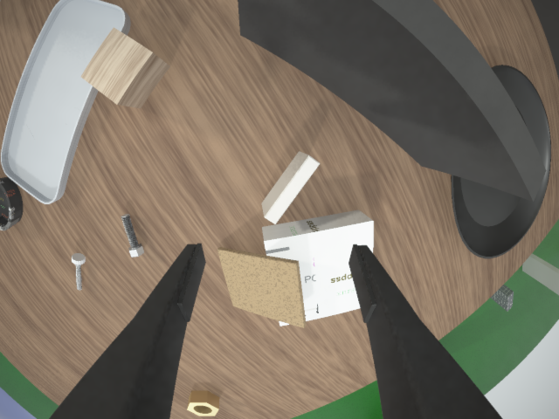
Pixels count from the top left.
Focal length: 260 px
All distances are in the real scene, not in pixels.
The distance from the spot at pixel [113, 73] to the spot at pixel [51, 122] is 103 millimetres.
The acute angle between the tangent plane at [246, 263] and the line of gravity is 52°.
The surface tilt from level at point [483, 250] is 42°.
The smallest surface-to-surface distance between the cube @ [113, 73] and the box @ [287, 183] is 121 millimetres.
